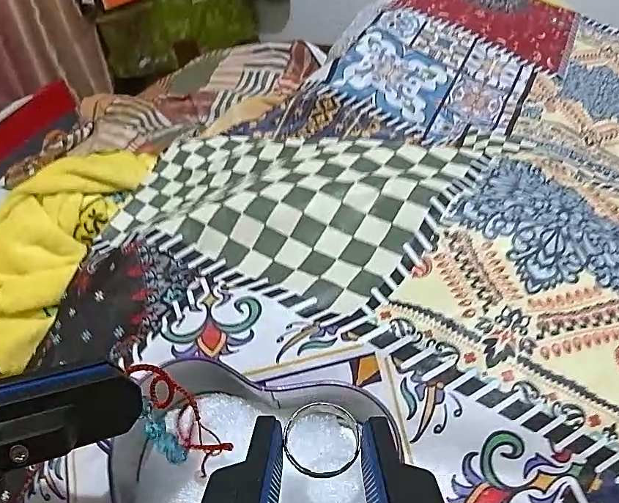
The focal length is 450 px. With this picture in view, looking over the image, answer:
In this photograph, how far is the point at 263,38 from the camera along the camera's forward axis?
1.66 m

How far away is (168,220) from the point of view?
0.25m

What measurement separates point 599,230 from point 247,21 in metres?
1.61

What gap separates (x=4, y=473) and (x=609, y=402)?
0.635 feet

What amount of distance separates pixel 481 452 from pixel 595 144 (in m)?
0.40

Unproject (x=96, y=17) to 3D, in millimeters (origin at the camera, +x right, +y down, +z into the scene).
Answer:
(-752, -869, 1346)

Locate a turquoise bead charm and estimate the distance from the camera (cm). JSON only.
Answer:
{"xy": [176, 423], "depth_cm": 15.0}

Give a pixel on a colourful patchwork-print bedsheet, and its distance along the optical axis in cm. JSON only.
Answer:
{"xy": [586, 291], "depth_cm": 17.2}

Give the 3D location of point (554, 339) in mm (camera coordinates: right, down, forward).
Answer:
(97, 32, 159)

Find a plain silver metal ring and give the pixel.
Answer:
(322, 441)

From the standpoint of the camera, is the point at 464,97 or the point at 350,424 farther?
the point at 464,97

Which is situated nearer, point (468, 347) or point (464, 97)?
point (468, 347)

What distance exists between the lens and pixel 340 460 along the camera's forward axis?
13.7cm

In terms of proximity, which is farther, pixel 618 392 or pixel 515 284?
pixel 515 284

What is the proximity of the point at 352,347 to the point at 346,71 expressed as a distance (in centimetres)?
37.7

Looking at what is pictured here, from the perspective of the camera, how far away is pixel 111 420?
0.334 ft

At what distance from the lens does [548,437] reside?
138 mm

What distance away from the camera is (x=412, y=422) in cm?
15.9

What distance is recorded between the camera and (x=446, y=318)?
177mm

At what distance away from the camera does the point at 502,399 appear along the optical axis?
0.15 meters
